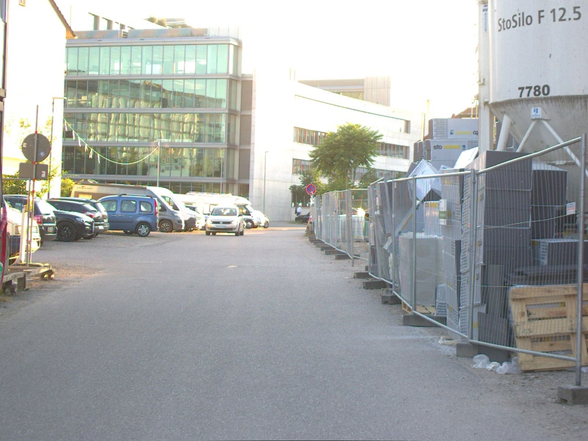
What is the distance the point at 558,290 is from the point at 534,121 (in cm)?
307

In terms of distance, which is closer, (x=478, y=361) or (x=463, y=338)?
(x=478, y=361)

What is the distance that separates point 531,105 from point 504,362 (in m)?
3.55

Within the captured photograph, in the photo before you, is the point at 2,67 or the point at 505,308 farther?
the point at 2,67

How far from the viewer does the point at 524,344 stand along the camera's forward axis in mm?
11724

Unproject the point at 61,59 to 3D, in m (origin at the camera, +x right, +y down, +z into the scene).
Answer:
(-11.43, -7.87, 61.97)

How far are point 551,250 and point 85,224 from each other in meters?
32.7

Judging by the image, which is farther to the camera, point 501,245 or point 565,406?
point 501,245

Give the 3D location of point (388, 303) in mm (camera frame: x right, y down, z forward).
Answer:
(1664, 1448, 22241)

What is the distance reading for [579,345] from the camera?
11.7m

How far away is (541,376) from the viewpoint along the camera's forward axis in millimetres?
11651

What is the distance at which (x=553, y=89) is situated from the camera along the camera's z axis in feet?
46.3

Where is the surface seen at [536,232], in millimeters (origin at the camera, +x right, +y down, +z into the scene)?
(2486, 119, 12884)

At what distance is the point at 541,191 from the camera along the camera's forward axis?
12880mm

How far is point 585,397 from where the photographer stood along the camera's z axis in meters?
11.2

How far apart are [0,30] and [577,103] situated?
864cm

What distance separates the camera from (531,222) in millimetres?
12868

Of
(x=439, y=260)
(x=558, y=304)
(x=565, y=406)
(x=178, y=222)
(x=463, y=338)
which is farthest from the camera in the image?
(x=178, y=222)

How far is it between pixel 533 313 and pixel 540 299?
15.0 inches

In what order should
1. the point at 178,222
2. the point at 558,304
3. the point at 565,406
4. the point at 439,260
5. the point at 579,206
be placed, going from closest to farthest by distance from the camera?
the point at 565,406, the point at 558,304, the point at 579,206, the point at 439,260, the point at 178,222

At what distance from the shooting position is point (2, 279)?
18.5 m

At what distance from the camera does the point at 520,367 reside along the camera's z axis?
11654mm

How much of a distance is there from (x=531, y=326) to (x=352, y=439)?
3.42m
